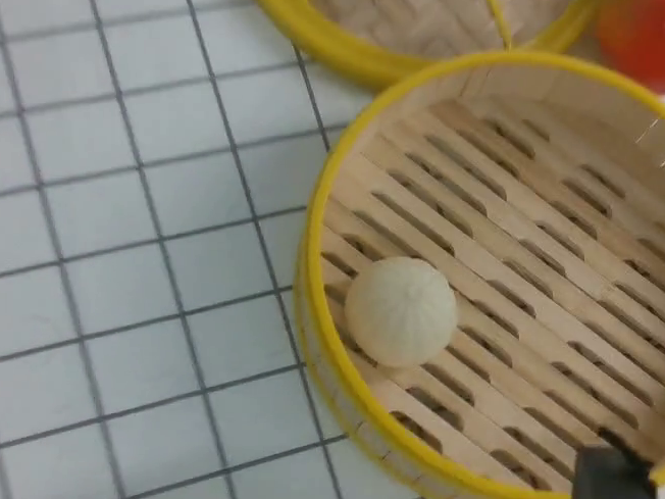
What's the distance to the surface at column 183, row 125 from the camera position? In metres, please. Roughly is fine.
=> It's roughly 0.47 m from the lens.
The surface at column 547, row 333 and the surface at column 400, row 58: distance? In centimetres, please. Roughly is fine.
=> It's about 16 cm.
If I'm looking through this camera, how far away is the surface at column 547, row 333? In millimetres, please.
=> Approximately 428 mm.
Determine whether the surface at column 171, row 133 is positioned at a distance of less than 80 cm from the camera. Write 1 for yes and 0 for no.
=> 1
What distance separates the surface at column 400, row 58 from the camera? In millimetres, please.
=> Roughly 465 mm.
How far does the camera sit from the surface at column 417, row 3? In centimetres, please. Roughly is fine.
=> The depth is 47 cm.
